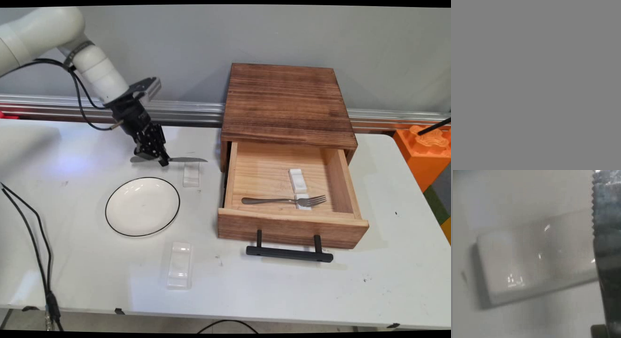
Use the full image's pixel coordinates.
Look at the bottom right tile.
Prompt: ok so the metal knife seen at (611, 246) and the spot at pixel (587, 317), which one is further away from the camera in this shot
1. the spot at pixel (587, 317) 2. the metal knife seen at (611, 246)
Response: 1. the spot at pixel (587, 317)

Prompt: Give me the range from the camera to the spot at pixel (598, 318).
1. 18.0 in 2. 10.2 in
Response: 2. 10.2 in

Prompt: Give the depth of the spot at pixel (576, 329) relative to the camera.
1. 4.7 in 2. 10.1 in 3. 1.0 in 4. 2.2 in
Response: 2. 10.1 in

Prompt: The spot at pixel (600, 261) and the spot at pixel (516, 297): how much farther off is the second one?
1. 3.3 in 2. 5.4 in 3. 8.8 in
Response: 1. 3.3 in

Prompt: Give me the range from the camera to the spot at pixel (524, 190).
1. 6.5 in 2. 19.2 in 3. 11.1 in
Response: 3. 11.1 in

Prompt: Camera-to-spot at pixel (524, 210) range?
1. 11.0 in 2. 4.5 in 3. 7.0 in 4. 2.9 in
Response: 1. 11.0 in

